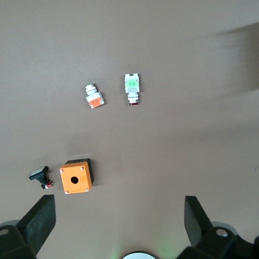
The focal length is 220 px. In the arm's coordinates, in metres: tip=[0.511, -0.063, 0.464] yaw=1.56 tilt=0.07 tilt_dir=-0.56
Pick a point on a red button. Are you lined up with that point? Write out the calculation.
Red button: at (132, 88)
Spot straight below the gripper: (136, 122)
Error right in the picture ~ -0.009 m
Error up in the picture ~ 0.095 m
Picture right, in the arm's axes = (cos(yaw), sin(yaw)) = (cos(1.56), sin(1.56)) = (0.011, 1.000)
Picture up, in the arm's axes = (-sin(yaw), cos(yaw)) = (-1.000, 0.011)
Move = error right * picture right + error up * picture up = -0.009 * (0.011, 1.000) + 0.095 * (-1.000, 0.011) = (-0.095, -0.008) m
New position = tip + move = (0.511, -0.063) + (-0.095, -0.008) = (0.416, -0.071) m
Distance to move = sqrt((-0.095)**2 + (-0.008)**2) = 0.095 m
Lined up (within 0.02 m)? 0.095 >= 0.02, so no
